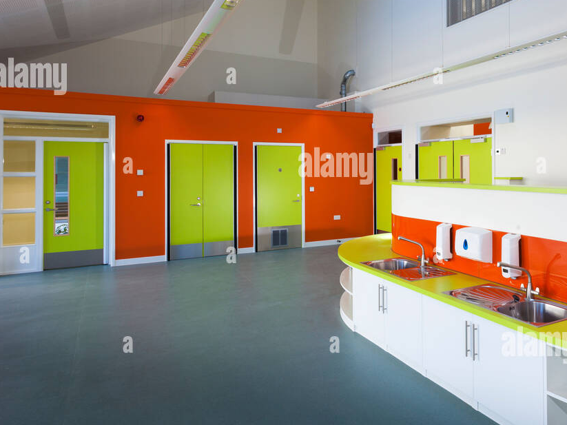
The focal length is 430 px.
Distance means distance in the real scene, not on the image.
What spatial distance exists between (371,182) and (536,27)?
506cm

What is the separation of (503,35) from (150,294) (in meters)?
6.60

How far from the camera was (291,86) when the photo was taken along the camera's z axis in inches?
477

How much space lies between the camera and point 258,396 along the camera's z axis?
3230 millimetres

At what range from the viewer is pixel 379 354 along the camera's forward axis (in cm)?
384

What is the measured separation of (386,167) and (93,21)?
6.46 metres

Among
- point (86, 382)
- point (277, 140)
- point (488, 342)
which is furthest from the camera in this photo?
point (277, 140)

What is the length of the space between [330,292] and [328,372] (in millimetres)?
2400

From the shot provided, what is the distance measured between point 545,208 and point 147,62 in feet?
32.4

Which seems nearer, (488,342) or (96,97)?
(488,342)

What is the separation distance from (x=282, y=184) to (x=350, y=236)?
2138 millimetres

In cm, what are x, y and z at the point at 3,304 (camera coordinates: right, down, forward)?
(-341, 112, 589)

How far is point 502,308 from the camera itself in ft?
8.96

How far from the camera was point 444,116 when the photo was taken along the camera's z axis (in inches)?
306

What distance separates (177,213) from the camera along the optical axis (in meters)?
8.53

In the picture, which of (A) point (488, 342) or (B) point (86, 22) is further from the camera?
(B) point (86, 22)

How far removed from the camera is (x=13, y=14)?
649 centimetres

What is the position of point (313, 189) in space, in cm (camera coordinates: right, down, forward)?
(70, -53, 968)

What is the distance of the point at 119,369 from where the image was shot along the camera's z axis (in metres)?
3.83

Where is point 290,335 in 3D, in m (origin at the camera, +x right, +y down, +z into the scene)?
(0.09, 1.22, 4.41)

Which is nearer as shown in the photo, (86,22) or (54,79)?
(86,22)

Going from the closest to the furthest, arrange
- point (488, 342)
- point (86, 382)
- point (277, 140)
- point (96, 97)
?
point (488, 342)
point (86, 382)
point (96, 97)
point (277, 140)

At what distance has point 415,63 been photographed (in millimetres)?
8485
